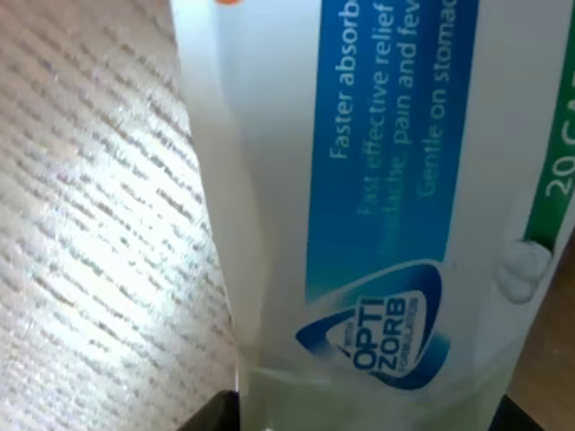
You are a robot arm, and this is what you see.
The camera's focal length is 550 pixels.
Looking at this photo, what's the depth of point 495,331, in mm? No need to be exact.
About 66 millimetres from the camera.
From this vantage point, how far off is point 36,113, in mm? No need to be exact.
It's about 96 millimetres away.
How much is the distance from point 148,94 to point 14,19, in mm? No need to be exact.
Roughly 23 millimetres.
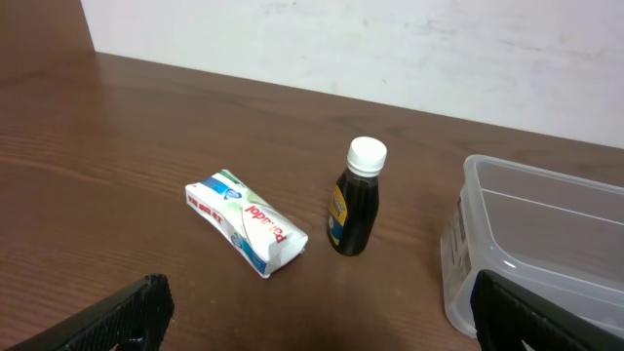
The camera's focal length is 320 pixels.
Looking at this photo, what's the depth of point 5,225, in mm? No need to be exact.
About 285 millimetres from the camera.
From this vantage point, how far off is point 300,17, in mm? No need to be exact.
It's about 535 millimetres away.
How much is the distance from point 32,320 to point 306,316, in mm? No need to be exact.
Roughly 197 millimetres.
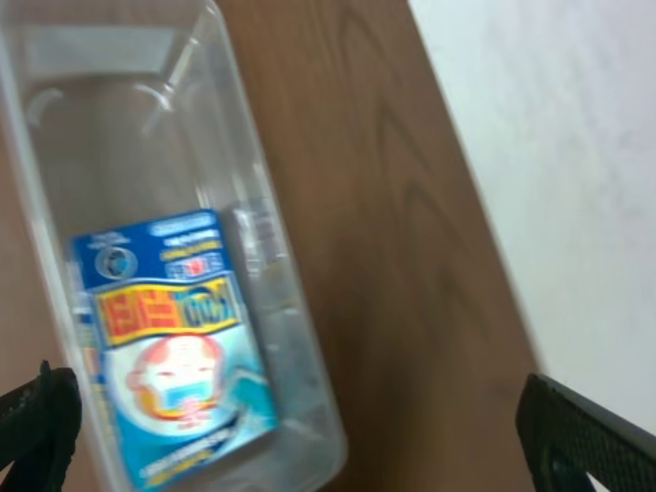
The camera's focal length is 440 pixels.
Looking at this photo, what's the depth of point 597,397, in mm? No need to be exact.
About 519 millimetres from the camera.
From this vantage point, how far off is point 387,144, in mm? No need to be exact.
It's about 472 millimetres away.
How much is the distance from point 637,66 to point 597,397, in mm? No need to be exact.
Roughly 351 millimetres.
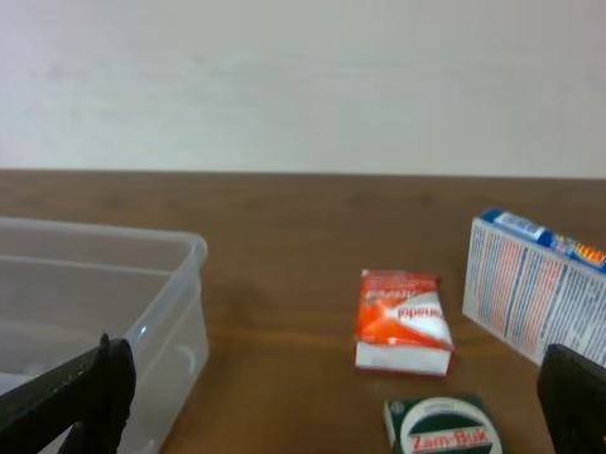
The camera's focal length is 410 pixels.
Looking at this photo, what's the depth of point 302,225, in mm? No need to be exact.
About 492 millimetres from the camera.
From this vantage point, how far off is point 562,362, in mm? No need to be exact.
It's about 81 millimetres away.
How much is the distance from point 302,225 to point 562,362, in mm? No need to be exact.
Roughly 415 millimetres.
